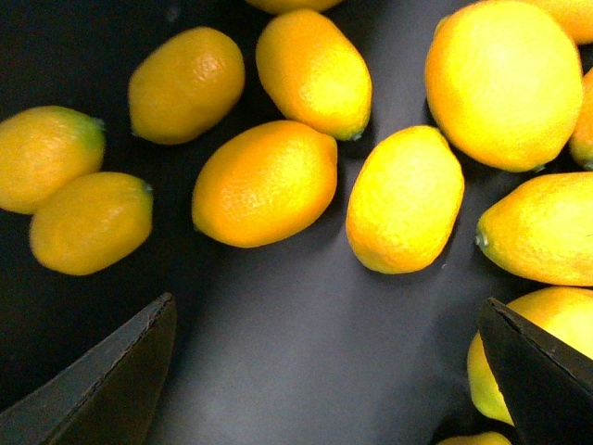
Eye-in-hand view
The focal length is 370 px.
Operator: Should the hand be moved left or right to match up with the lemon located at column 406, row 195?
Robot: Right.
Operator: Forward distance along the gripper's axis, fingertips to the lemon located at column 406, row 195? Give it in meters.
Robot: 0.076 m.
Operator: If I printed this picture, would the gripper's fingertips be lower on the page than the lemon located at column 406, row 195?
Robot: Yes.
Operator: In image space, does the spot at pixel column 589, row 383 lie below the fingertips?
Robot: Yes.
